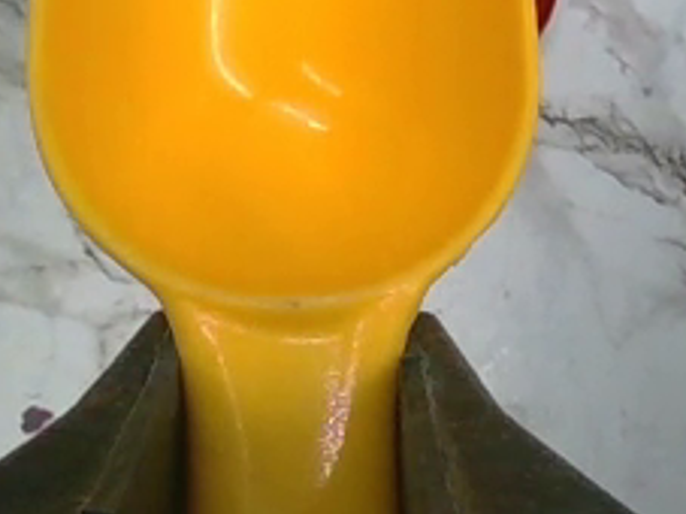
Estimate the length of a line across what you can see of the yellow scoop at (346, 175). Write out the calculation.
Physical span: about 4.9 cm
Endpoints: (52, 175), (515, 175)
Span in the image = 515 - 52 = 463 px
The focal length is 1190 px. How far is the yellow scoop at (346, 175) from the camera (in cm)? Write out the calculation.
Depth = focal length * physical span / span in the image = 1190 * 4.9 / 463 = 12.6 cm
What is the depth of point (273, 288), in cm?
12.2
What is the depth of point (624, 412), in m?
0.399
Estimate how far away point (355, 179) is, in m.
0.129
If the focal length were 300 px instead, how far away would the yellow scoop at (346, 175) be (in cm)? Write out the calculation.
Depth = focal length * physical span / span in the image = 300 * 4.9 / 463 = 3.2 cm
